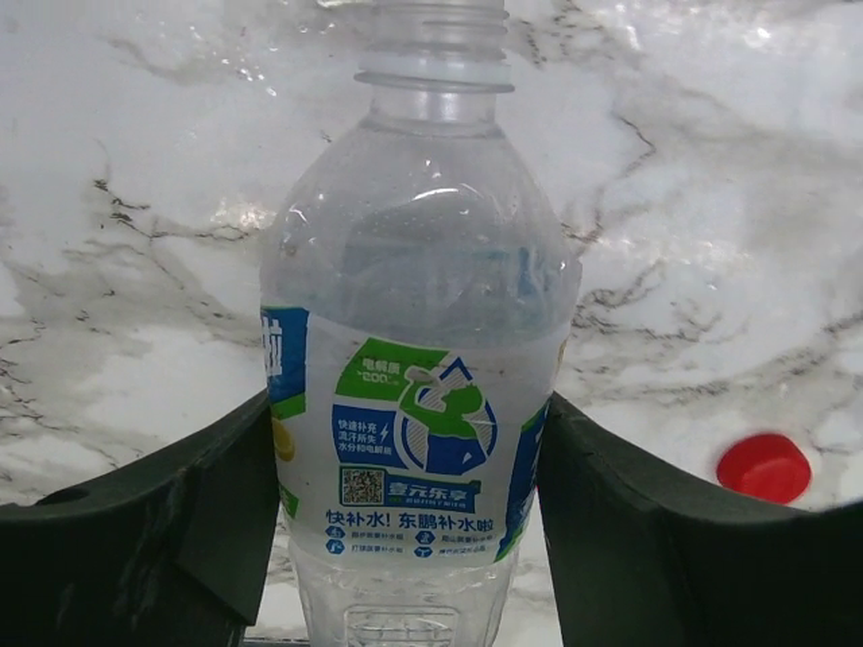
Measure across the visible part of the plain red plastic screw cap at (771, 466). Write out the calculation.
Actual span ≈ 3.3 cm
Opposite edges: (724, 451), (811, 480)
Span in the image = √((811 − 724)² + (480 − 451)²) = 92 px
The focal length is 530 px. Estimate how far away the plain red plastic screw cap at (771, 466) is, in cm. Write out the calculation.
Depth = focal length × actual span ÷ span in the image = 530 × 3.3 ÷ 92 = 19.0 cm
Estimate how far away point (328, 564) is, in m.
0.13
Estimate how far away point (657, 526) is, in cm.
6.3
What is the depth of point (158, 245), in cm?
16.1
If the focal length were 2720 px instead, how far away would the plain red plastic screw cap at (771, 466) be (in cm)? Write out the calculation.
Depth = focal length × actual span ÷ span in the image = 2720 × 3.3 ÷ 92 = 97.6 cm
